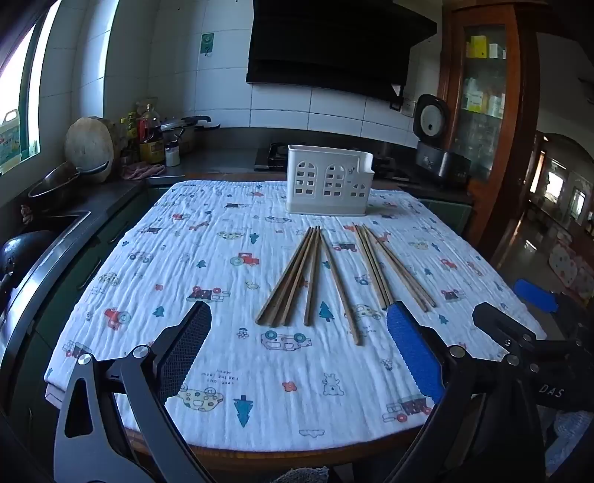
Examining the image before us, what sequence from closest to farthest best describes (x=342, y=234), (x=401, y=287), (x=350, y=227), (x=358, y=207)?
(x=401, y=287) < (x=342, y=234) < (x=350, y=227) < (x=358, y=207)

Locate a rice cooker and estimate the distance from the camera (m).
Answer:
(434, 148), 0.991 m

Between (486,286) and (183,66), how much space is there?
1.589 metres

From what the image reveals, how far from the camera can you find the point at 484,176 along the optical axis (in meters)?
0.932

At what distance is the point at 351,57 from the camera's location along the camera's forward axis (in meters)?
0.918

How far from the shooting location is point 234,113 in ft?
3.655

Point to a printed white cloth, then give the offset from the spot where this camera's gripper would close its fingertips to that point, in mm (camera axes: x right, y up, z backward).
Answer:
[222, 371], offset (-78, -99, -65)

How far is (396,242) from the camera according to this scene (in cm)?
43.9

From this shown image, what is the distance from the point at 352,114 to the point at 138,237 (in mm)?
1273

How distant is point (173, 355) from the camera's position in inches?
2.71

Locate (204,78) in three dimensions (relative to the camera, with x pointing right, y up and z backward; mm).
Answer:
(-531, 904, -964)

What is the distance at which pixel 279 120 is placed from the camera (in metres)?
1.173

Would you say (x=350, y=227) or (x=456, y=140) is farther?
(x=456, y=140)

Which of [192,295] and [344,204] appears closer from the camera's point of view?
[192,295]

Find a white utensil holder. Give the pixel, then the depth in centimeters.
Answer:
[329,186], 48.5 centimeters

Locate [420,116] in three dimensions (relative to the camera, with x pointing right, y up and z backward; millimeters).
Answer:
(695, 715, -1049)

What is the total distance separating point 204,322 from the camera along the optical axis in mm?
101

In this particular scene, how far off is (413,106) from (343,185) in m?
1.201

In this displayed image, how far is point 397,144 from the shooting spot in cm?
131.4

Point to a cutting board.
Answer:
[88,146]

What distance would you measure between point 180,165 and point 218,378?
91.6cm
